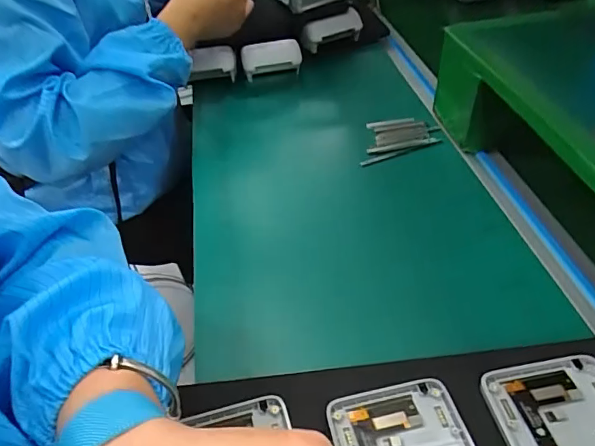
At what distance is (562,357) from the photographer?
12.91 inches

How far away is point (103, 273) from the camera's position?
23.2 centimetres

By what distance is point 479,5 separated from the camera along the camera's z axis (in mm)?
924

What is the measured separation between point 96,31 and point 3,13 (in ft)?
0.40

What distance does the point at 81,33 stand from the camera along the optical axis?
0.53 m

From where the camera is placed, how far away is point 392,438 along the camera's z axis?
0.961 feet

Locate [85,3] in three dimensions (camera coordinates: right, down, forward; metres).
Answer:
(-0.252, -0.261, 0.545)

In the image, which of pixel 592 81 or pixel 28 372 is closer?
pixel 28 372

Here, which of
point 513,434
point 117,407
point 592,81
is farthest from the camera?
point 592,81

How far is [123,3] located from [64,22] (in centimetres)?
14.9

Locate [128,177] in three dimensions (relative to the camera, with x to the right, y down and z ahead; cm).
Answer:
(-26.1, -7.1, 71.1)

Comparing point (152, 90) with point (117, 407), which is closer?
point (117, 407)

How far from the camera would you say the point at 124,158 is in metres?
0.69

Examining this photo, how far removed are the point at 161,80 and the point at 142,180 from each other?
236 mm

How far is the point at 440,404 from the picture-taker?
309mm

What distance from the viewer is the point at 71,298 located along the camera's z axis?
216 millimetres

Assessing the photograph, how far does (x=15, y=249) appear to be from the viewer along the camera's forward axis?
0.798 ft

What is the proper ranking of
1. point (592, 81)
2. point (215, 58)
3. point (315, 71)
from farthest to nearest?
1. point (315, 71)
2. point (215, 58)
3. point (592, 81)

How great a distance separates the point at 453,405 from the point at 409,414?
0.03 meters

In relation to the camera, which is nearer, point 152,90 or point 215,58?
point 152,90

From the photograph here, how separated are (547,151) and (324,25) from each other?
1.199 feet

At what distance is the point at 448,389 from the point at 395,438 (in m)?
0.05

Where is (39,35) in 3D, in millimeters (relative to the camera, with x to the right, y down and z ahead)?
(-267, -194, 474)
